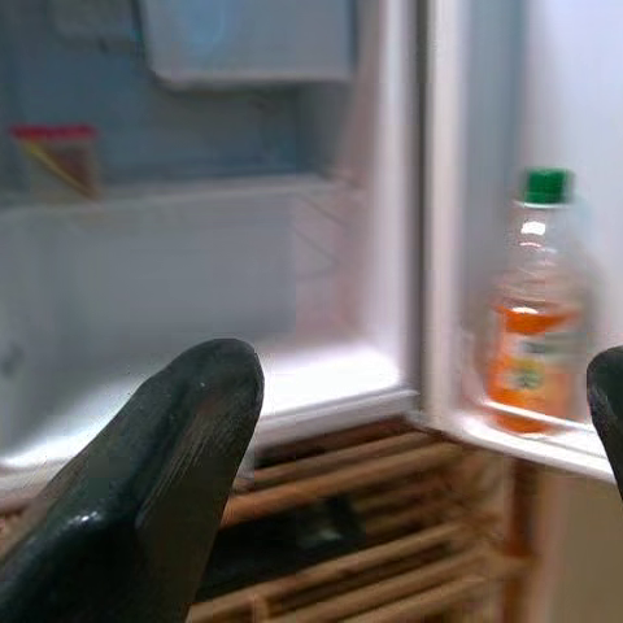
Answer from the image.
To move the bottle seen at (539,292) to the centre of the picture, should it be slid right or left?
left
If you guide a person sharing the camera's view toward the red lid by clock directions, with 12 straight ahead, is it closer to 3 o'clock or 9 o'clock?
9 o'clock
Which side edge of the frame is the red lid farthest from: left or right?
right
If you spun the picture half a turn, which of the red lid or the bottle seen at (539,292) would sit lower in the frame?
the red lid
If this image were a map with north pointing down, which of the bottle seen at (539,292) or the red lid would lie further north?
the bottle
